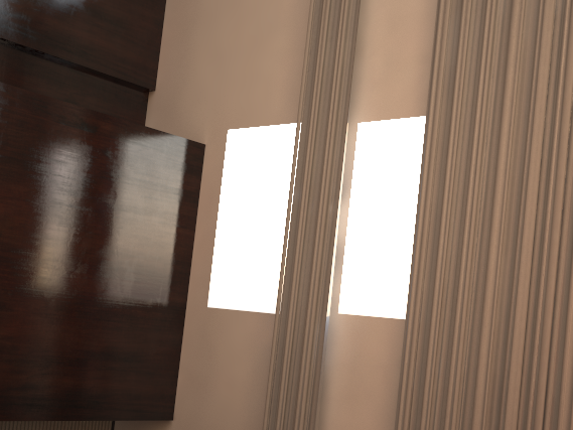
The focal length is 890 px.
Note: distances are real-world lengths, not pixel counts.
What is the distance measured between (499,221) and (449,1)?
1.19 m

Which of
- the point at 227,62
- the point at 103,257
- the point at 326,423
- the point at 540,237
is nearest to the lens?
the point at 540,237

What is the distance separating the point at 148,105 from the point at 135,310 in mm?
1626

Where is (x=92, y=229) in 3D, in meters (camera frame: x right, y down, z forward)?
(-1.12, 0.08, 5.18)

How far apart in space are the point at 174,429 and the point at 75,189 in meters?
1.65

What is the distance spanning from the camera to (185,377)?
220 inches

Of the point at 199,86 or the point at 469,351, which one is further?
the point at 199,86

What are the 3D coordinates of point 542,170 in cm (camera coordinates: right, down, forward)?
(117, -20, 412)

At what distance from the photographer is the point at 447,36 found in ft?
15.1

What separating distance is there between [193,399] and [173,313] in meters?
0.55

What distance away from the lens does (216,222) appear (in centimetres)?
564

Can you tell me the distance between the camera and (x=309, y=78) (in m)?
5.22

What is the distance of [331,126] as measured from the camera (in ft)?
16.3

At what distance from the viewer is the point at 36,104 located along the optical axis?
16.1 ft

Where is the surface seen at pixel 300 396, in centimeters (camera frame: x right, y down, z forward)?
(8, 99, 481)

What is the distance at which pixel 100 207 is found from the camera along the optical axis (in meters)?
5.22

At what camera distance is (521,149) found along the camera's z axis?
4.22 m

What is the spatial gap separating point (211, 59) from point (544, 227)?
2725mm

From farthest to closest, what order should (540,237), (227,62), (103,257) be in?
(227,62)
(103,257)
(540,237)

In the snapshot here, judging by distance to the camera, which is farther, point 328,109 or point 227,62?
point 227,62

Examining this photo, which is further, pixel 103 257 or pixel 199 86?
pixel 199 86

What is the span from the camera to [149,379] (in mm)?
5472

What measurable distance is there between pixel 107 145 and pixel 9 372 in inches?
55.6
